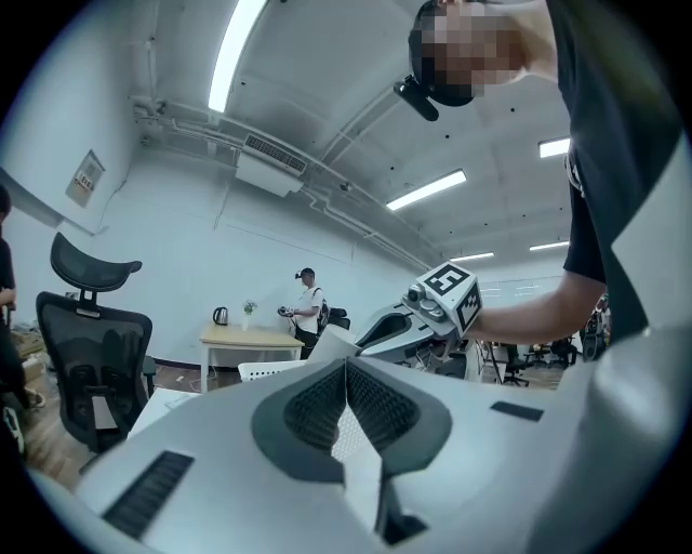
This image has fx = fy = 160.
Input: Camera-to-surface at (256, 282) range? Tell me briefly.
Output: Approximately 242 centimetres.
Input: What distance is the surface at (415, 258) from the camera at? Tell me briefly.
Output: 430 centimetres, roughly.
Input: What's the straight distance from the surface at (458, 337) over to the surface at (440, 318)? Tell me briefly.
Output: Somewhere around 5 centimetres.
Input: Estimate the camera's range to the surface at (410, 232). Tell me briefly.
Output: 462 centimetres or so.
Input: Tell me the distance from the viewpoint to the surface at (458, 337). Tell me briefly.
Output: Roughly 19 centimetres from the viewpoint.
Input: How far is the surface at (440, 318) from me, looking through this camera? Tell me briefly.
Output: 19 centimetres, roughly.
